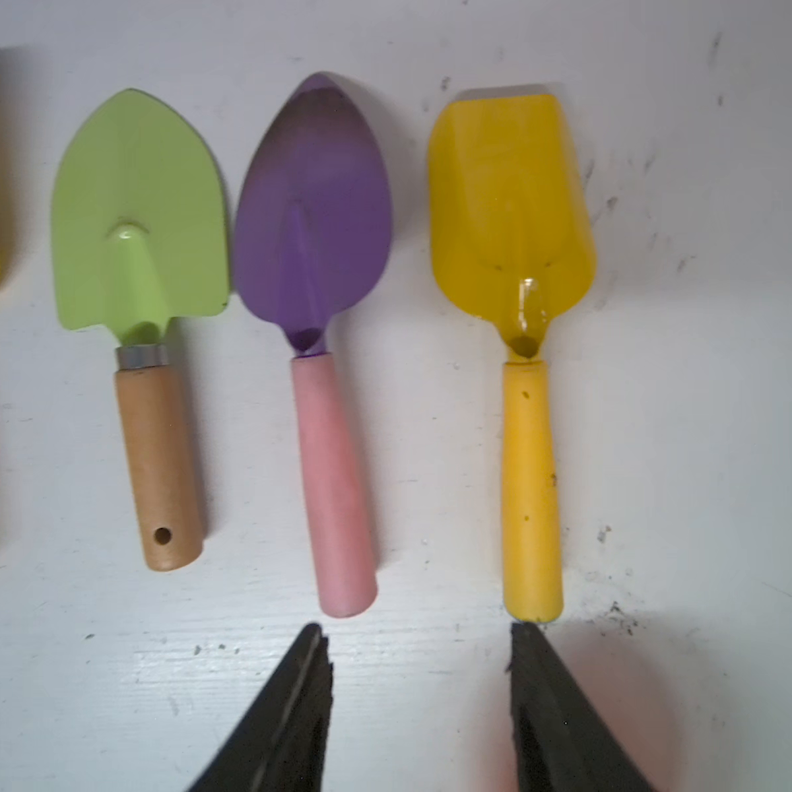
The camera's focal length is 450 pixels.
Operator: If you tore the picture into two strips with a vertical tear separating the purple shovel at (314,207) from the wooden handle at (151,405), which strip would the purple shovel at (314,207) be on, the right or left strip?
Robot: Right.
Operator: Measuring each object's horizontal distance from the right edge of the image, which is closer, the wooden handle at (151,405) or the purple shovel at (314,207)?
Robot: The purple shovel.
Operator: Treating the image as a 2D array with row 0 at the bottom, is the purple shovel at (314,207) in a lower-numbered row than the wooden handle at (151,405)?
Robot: No.
